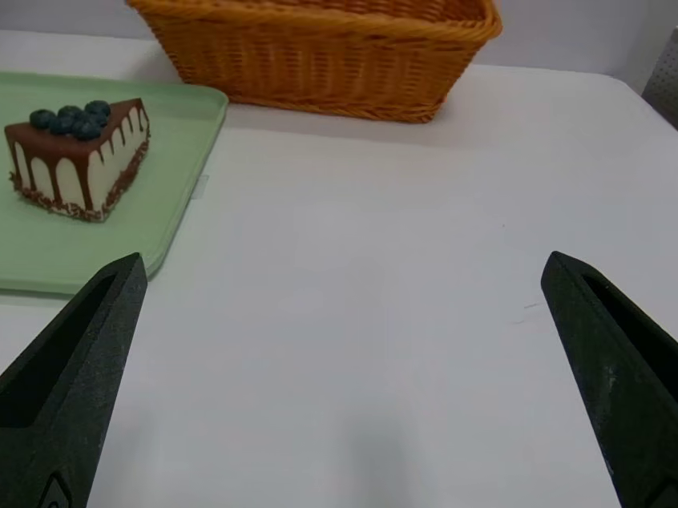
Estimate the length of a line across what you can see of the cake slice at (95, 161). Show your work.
Actual size ≈ 8.4 cm
Edge pixels: (13, 174), (144, 154)
Size in the image = √((144 - 13)² + (174 - 154)²) = 133 px
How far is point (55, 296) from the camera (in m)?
0.27
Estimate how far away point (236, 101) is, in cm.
46.1
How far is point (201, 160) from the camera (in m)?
0.37
